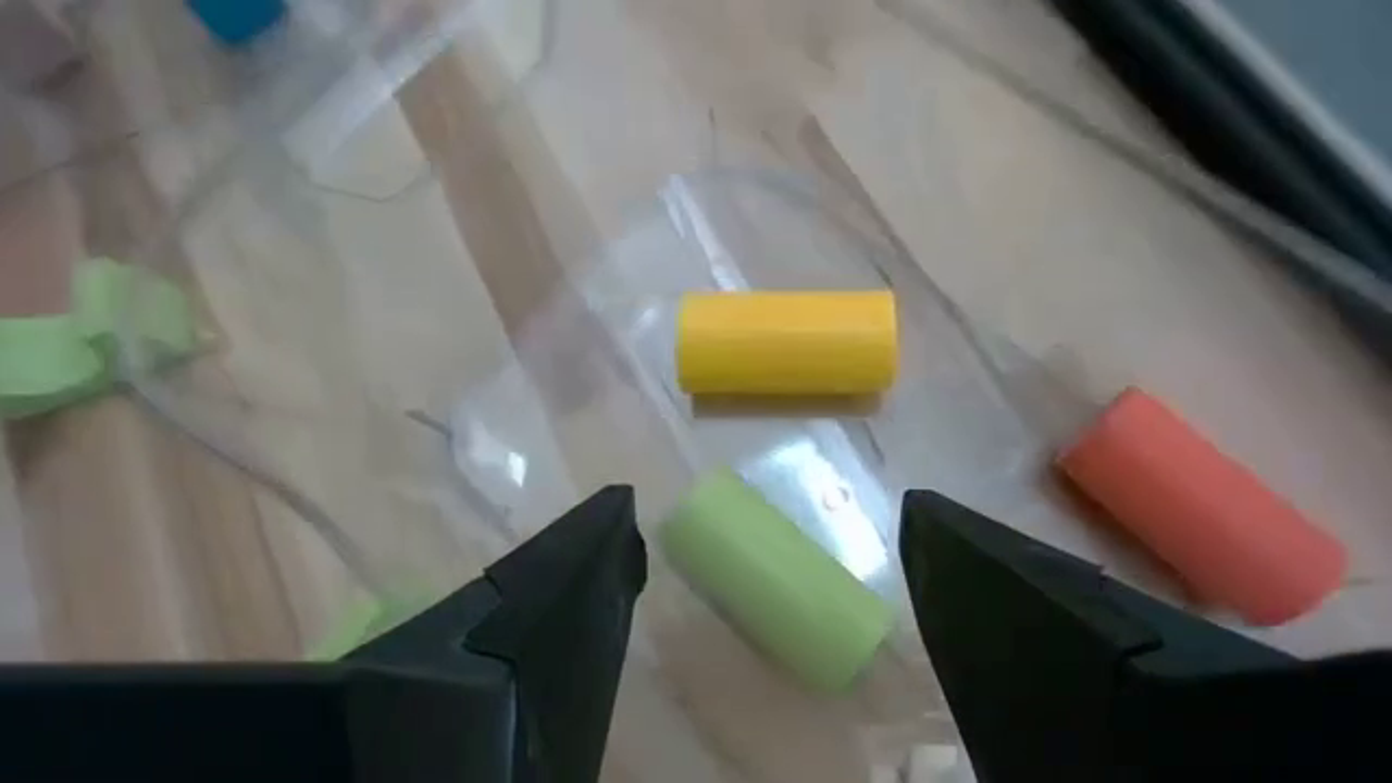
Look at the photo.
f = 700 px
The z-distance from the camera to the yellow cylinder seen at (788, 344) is 20 centimetres.
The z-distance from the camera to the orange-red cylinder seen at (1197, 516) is 18 centimetres.
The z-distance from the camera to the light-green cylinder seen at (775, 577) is 20 centimetres.
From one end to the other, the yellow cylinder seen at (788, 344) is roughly 6 centimetres.
